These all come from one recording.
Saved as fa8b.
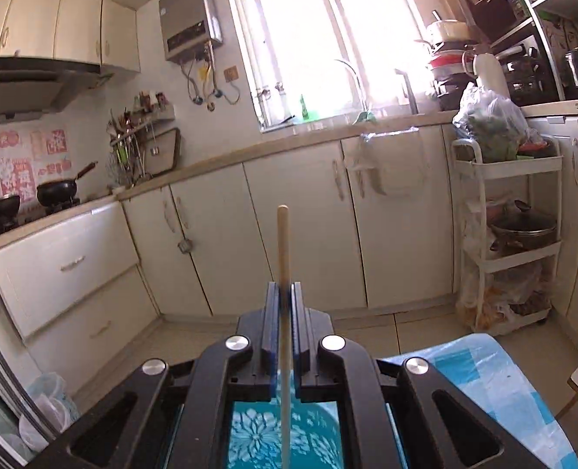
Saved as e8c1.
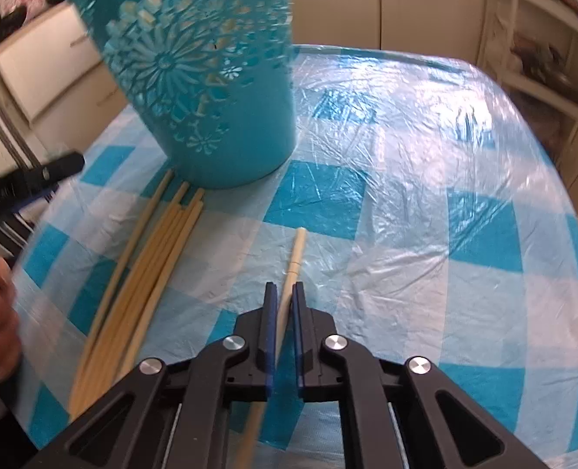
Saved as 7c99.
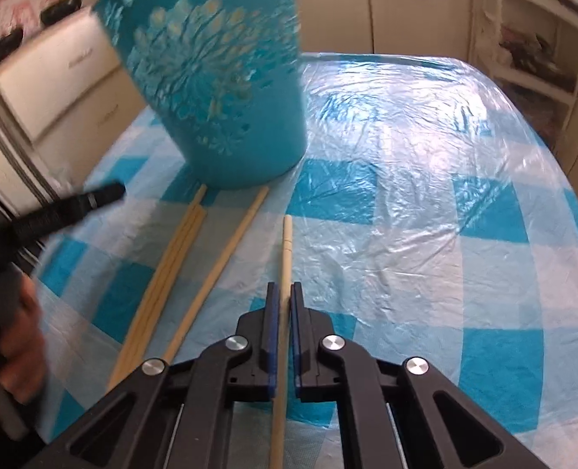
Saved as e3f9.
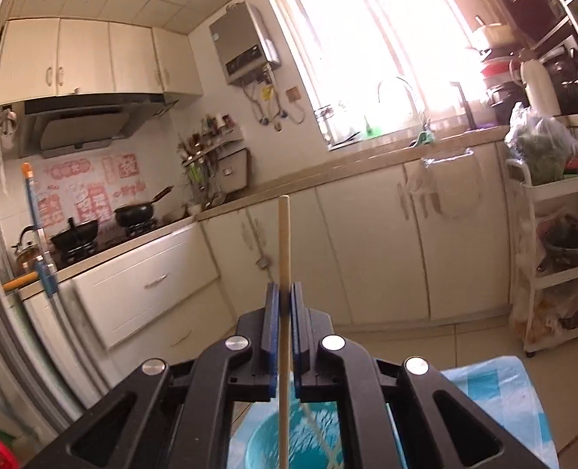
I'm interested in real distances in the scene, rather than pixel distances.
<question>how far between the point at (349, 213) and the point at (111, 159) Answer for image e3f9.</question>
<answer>roughly 1.610m</answer>
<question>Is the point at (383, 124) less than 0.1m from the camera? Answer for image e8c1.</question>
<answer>nope</answer>
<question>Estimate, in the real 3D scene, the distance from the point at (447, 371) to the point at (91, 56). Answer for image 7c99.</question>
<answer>roughly 1.371m</answer>
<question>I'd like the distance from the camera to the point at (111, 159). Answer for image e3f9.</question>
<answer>roughly 1.506m</answer>
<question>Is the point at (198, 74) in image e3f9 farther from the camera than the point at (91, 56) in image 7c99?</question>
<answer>yep</answer>
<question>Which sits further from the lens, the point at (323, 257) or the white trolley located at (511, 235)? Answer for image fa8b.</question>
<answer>the point at (323, 257)</answer>
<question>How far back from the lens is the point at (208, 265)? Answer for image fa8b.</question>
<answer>roughly 1.150m</answer>
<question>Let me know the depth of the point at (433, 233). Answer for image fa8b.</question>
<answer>roughly 0.873m</answer>
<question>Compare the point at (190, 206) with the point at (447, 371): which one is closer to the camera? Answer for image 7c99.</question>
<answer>the point at (447, 371)</answer>
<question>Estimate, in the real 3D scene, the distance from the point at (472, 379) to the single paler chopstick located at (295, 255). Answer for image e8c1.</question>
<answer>roughly 0.115m</answer>
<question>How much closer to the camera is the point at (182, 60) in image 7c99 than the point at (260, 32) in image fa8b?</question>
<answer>1.217m</answer>
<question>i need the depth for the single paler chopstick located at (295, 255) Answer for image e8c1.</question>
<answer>roughly 0.144m</answer>
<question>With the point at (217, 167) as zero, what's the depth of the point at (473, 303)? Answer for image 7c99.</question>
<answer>roughly -0.061m</answer>
